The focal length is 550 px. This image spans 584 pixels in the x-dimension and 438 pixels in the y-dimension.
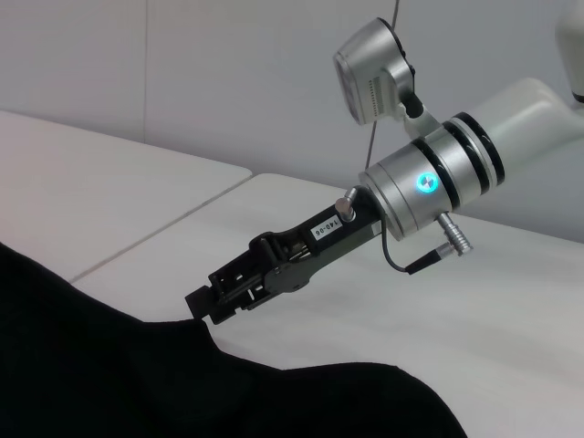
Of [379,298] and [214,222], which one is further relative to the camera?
[214,222]

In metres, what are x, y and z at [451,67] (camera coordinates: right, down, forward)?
(0.228, -0.213, 0.773)

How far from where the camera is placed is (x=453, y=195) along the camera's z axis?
1.227ft

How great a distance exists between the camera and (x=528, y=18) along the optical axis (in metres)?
0.73

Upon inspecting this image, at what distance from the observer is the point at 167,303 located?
1.572 ft

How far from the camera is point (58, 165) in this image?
76.4cm

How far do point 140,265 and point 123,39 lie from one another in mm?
498

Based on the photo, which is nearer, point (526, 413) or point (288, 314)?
point (526, 413)

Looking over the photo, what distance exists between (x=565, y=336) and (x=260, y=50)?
569 mm

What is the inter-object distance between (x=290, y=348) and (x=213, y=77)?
553 millimetres

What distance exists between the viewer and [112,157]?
0.83 m

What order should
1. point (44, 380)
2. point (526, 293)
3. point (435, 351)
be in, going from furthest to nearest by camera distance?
point (526, 293) > point (435, 351) > point (44, 380)

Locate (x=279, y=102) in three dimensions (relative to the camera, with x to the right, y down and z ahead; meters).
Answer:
(-0.010, -0.184, 0.856)

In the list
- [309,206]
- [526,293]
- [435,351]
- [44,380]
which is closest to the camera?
[44,380]

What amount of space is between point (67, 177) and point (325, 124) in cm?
37.5

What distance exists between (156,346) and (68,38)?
691 mm

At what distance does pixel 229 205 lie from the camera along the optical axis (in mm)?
717

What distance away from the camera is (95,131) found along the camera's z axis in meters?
0.96

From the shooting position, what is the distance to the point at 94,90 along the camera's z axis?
0.93 m

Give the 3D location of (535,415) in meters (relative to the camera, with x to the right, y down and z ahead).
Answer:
(0.178, 0.138, 0.400)

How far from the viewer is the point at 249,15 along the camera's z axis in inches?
32.47

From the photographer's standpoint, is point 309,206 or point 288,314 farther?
point 309,206

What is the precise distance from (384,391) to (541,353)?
186 millimetres
